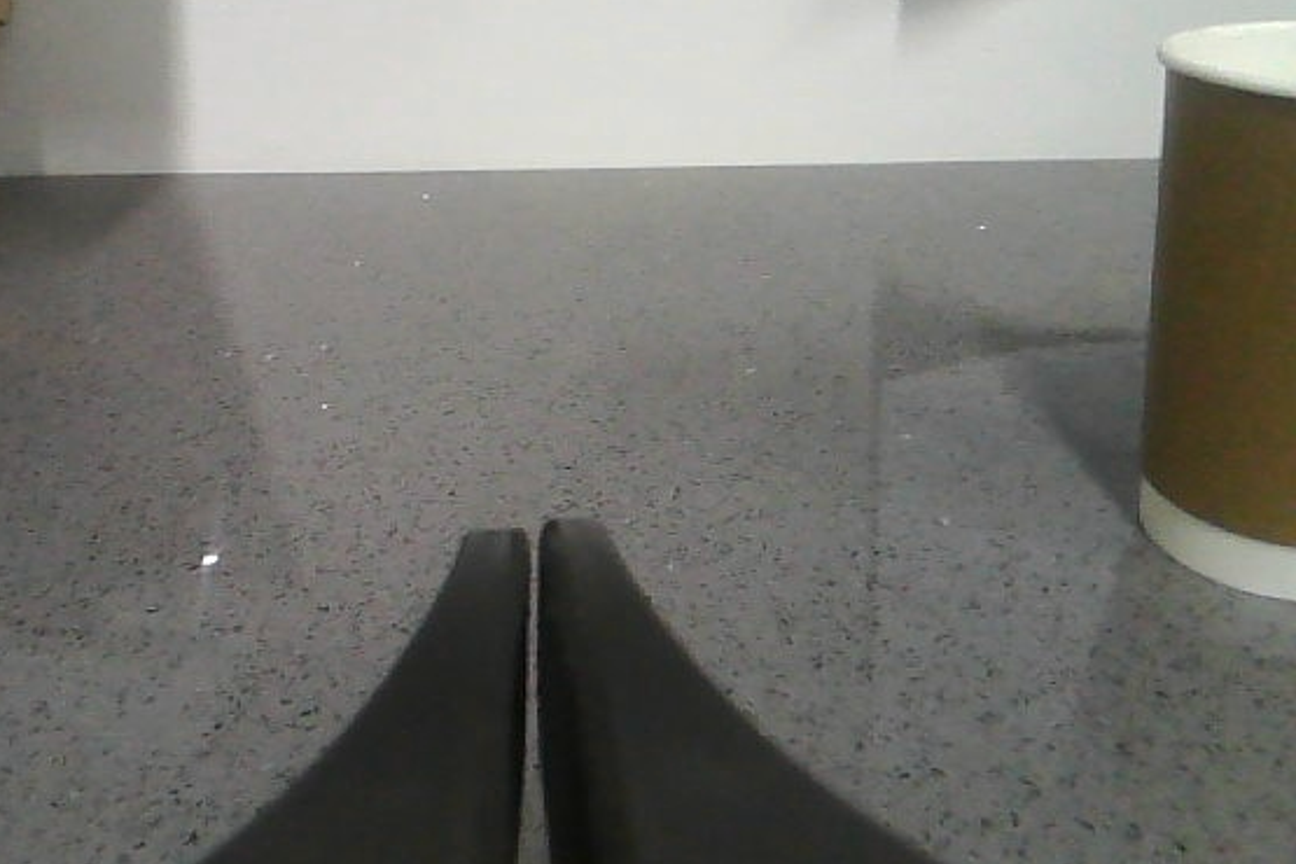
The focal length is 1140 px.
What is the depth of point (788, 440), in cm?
36.1
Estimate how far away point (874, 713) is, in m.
0.250
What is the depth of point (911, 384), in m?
0.393
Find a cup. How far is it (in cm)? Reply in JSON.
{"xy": [1227, 316], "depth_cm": 27.5}
